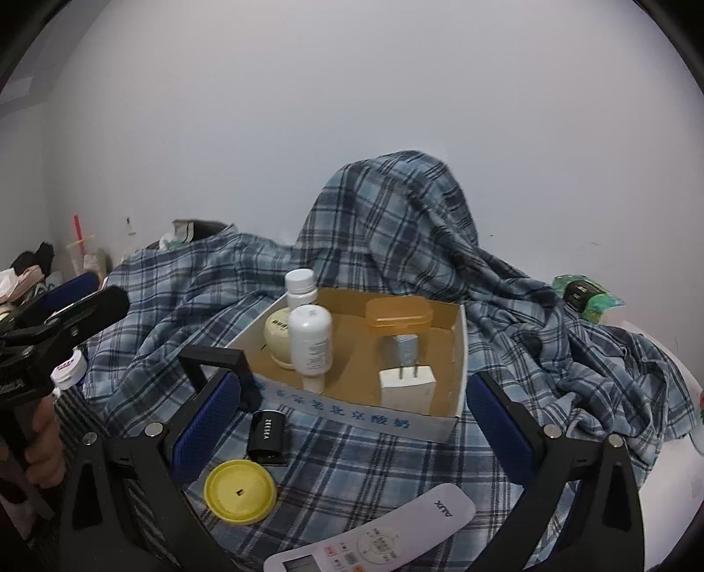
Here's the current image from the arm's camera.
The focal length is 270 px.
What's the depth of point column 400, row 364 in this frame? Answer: Roughly 251 mm.
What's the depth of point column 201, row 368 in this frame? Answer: Roughly 231 mm.
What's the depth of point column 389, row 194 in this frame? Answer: Roughly 346 mm.
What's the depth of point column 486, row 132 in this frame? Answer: Roughly 379 mm.
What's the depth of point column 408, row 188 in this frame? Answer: Roughly 332 mm.
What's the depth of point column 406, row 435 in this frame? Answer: Roughly 207 mm.
